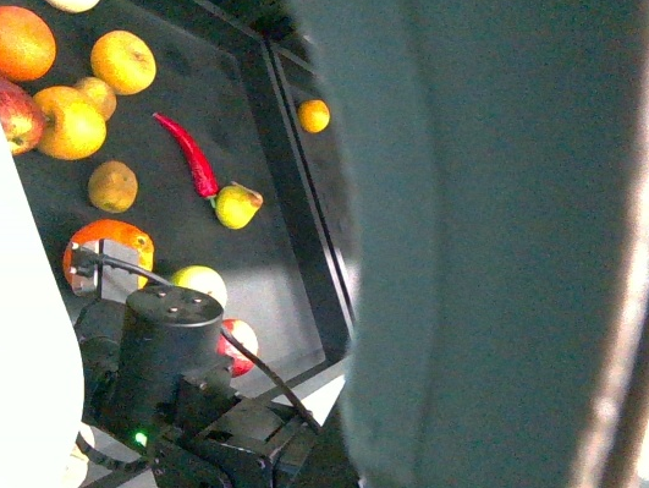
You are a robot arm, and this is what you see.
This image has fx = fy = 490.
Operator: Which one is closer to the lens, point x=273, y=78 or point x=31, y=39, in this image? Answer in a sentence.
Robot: The nearer one is point x=31, y=39.
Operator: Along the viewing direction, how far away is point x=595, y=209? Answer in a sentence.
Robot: I'd estimate 6.9 centimetres.
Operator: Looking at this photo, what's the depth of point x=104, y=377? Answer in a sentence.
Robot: It's 31.5 centimetres away.
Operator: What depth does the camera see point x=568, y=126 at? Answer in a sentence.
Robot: It's roughly 6.8 centimetres from the lens.
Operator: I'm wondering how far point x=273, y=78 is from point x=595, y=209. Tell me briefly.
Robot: Just about 106.4 centimetres.
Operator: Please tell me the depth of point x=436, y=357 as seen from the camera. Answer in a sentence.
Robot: It's 8.2 centimetres away.
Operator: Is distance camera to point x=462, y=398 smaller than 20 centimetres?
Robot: yes
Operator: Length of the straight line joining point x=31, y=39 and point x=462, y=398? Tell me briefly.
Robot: 63.8 centimetres or so.
